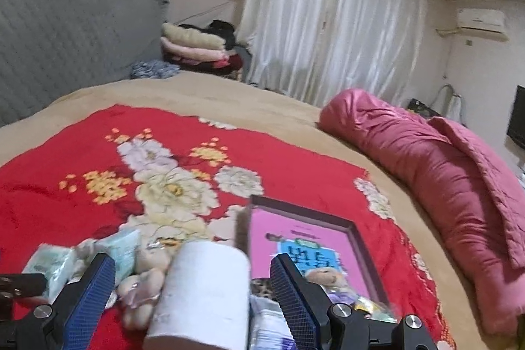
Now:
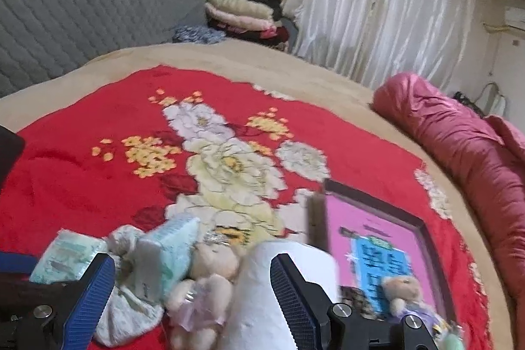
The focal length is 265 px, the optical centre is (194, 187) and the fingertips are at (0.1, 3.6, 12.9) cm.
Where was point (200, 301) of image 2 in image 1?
[140, 286]
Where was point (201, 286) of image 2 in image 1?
[143, 277]
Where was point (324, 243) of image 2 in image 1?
[247, 247]
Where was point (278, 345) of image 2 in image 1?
[187, 303]
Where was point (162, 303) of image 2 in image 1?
[116, 291]
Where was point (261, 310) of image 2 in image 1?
[179, 285]
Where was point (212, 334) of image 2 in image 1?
[150, 307]
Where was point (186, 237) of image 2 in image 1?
[130, 244]
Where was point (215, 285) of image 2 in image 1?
[151, 274]
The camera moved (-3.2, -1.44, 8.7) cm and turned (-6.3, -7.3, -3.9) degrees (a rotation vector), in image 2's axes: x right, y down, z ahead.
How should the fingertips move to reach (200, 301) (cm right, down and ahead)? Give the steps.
Match in image 1: (140, 286)
Lens distortion: small
With the camera's turn undone = (140, 286) rotated by (6.3, 7.3, 3.9) degrees = (170, 250)
Shift in y = 250 − 301 = -51 px
Pixels from centre = 250 − 187 = 63 px
Depth = (focal length × move down − pixels from centre × move ahead) ÷ shift = (265 × (-1.44) − 63 × 8.7) ÷ (-51) = (-381.6 − 548.1) ÷ (-51) = -929.7 ÷ (-51) = 18.2 cm
Right of the camera ≈ 0.4 cm
Down from the camera ≈ 8.4 cm
From the fingertips = (right, down, depth) − fingertips = (0.4, 8.4, 18.2) − (0.1, 3.6, 12.9) = (0.3, 4.8, 5.3) cm
Between the fingers? no
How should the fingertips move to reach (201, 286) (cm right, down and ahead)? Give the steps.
Match in image 1: (143, 277)
Lens distortion: small
With the camera's turn undone = (143, 277) rotated by (6.3, 7.3, 3.9) degrees = (174, 242)
Shift in y = 242 − 286 = -44 px
Pixels from centre = 242 − 187 = 55 px
Depth = (focal length × move down − pixels from centre × move ahead) ÷ shift = (265 × (-1.44) − 55 × 8.7) ÷ (-44) = (-381.6 − 478.5) ÷ (-44) = -860.1 ÷ (-44) = 19.5 cm
Right of the camera ≈ 0.5 cm
Down from the camera ≈ 7.7 cm
From the fingertips = (right, down, depth) − fingertips = (0.5, 7.7, 19.5) − (0.1, 3.6, 12.9) = (0.4, 4.1, 6.6) cm
Between the fingers? no
